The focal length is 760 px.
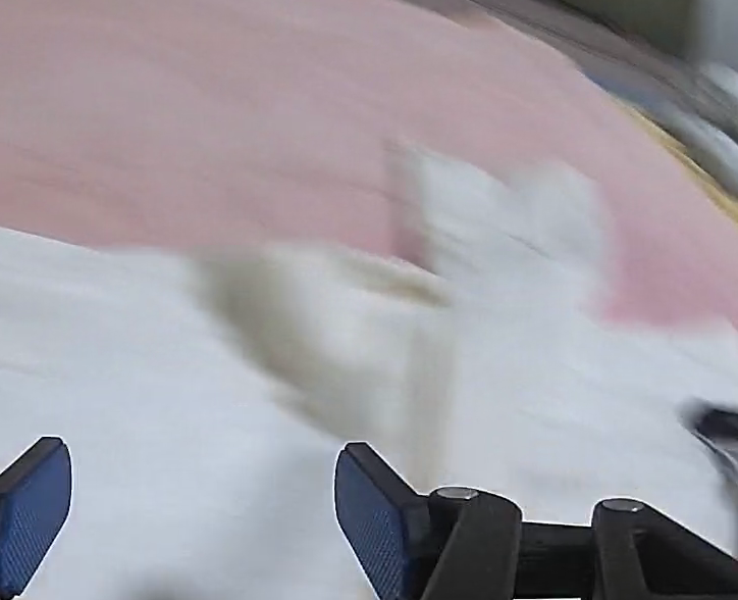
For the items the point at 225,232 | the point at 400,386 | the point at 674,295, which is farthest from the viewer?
the point at 674,295

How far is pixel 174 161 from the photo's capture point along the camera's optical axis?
396 mm

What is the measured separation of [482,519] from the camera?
9.9cm

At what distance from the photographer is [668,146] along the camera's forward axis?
3.016 ft

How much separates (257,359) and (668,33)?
2.234m

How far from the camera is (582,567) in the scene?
0.096 m

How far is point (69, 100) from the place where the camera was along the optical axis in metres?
0.397

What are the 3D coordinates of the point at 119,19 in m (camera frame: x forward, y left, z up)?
(0.511, 0.178, 0.208)

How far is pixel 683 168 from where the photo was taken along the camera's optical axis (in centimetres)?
88.6

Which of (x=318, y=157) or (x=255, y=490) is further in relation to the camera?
(x=318, y=157)

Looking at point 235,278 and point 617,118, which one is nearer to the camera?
point 235,278

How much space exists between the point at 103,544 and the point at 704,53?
8.383 feet

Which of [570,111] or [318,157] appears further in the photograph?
[570,111]

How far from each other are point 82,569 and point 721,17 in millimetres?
2572

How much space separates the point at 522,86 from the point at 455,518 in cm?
78.1

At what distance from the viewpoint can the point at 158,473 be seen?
223 mm

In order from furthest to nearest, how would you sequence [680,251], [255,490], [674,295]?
[680,251] > [674,295] > [255,490]

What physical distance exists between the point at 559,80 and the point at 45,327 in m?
0.820

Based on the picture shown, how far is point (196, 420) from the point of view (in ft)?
0.802

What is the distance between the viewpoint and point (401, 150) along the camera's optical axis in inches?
21.05

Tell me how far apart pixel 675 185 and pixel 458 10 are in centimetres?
64.2

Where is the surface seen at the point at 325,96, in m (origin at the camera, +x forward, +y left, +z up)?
(0.556, 0.030, 0.152)

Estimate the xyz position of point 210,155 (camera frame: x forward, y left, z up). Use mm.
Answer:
(417, 88, 82)
